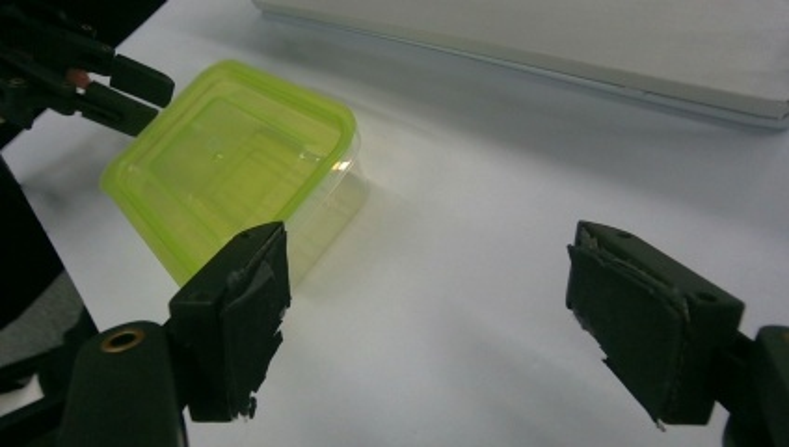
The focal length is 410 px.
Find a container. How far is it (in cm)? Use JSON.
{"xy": [242, 161], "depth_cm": 25.9}
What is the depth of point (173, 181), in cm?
24.2
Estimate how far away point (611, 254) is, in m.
0.081
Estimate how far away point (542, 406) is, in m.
0.151
